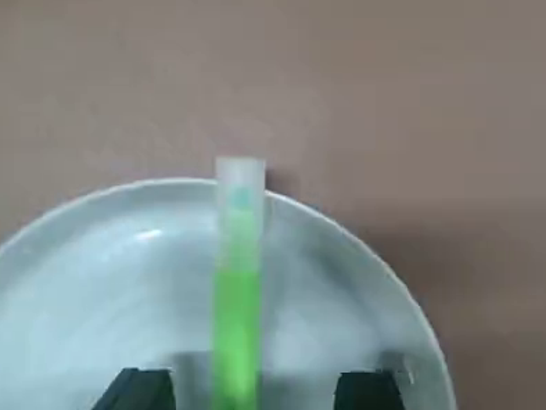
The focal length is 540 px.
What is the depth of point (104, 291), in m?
0.190
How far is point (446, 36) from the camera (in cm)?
20.1
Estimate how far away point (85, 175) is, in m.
0.195
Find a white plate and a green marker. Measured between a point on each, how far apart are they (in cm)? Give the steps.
White plate: at (100, 290), depth ≈ 19.0 cm
Green marker: at (241, 175), depth ≈ 17.9 cm
Offset across the image ≈ 6.5 cm
Depth offset = 19.0 - 17.9 = 1.1 cm
Distance = √(offset across the image² + depth offset²) = √(6.5² + 1.1²) = 6.6 cm
